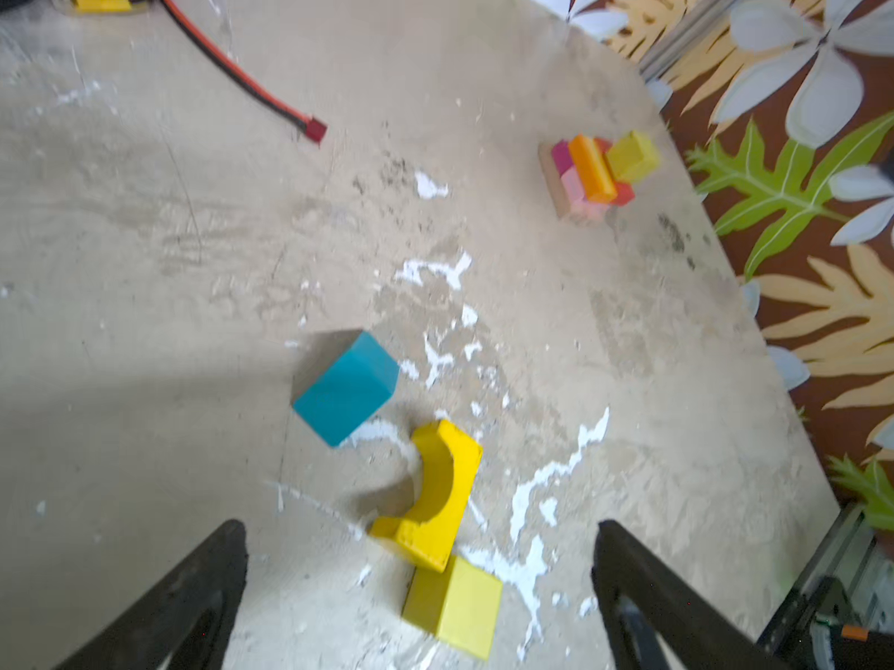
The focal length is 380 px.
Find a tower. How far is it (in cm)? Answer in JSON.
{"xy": [595, 173], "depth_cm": 33.4}
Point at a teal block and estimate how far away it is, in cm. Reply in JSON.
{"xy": [345, 386], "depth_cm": 17.8}
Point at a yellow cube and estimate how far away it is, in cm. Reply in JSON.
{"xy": [452, 603], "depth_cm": 16.0}
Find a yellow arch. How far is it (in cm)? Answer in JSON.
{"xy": [434, 493], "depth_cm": 18.9}
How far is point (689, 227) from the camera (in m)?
0.531
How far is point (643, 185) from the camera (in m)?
0.498
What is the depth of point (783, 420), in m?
0.486
